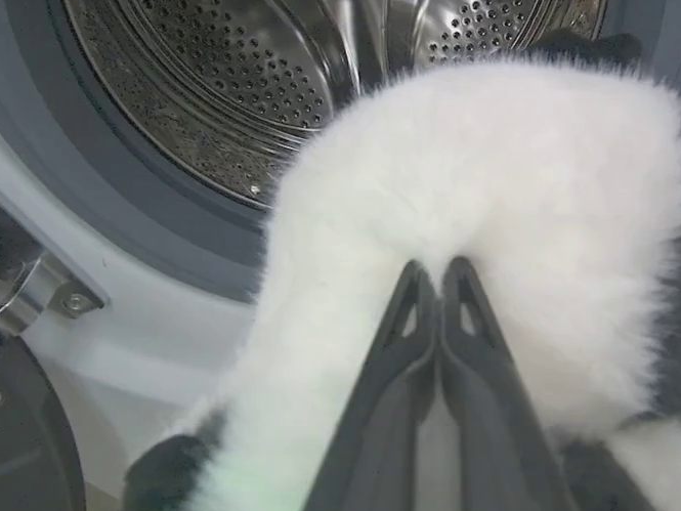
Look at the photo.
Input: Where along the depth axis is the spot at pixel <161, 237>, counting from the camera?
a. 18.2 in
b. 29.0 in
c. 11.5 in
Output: c.
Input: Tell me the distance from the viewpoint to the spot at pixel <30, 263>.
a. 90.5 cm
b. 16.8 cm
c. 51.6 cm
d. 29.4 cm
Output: d.
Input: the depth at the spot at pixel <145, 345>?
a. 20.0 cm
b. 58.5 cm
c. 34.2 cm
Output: c.
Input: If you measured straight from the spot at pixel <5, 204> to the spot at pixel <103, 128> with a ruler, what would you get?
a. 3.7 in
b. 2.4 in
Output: b.
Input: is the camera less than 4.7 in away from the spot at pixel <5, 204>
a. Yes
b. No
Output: b.
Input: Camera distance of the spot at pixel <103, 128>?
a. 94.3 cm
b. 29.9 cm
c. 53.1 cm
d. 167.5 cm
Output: b.
